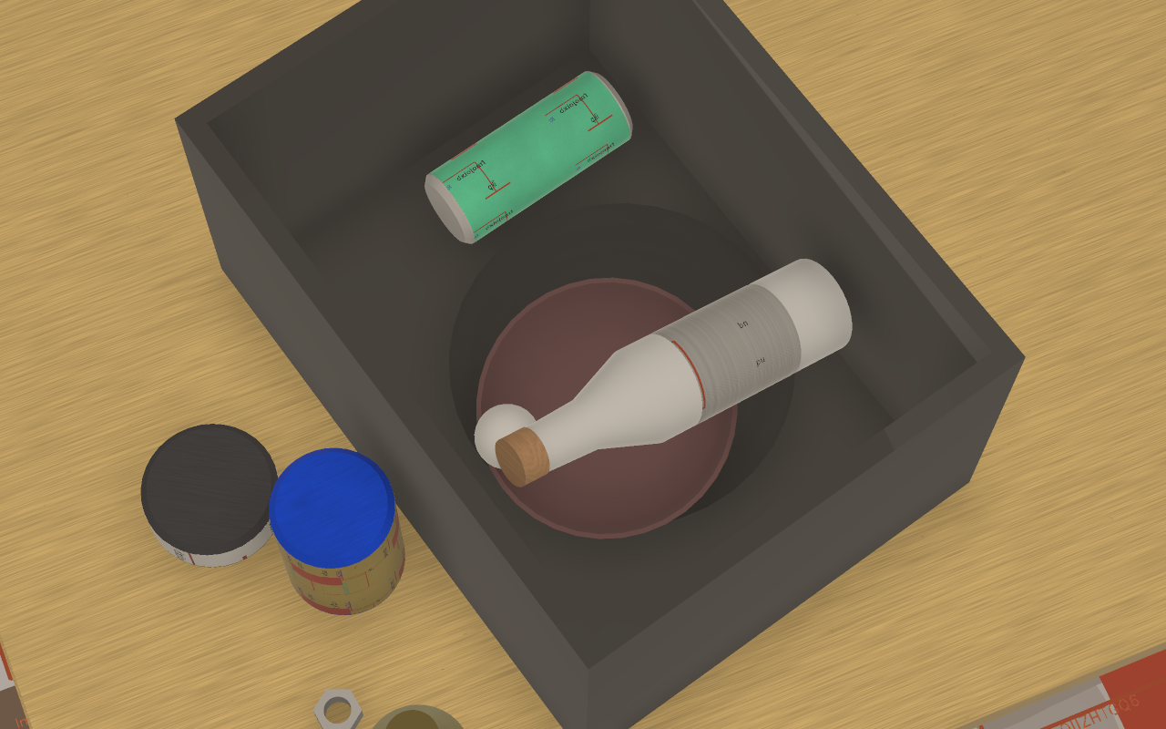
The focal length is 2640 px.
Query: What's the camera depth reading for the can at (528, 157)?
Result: 1.69 m
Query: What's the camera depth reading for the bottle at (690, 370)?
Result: 1.53 m
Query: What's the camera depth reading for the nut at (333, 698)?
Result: 1.60 m
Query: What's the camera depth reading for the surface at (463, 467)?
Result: 1.44 m
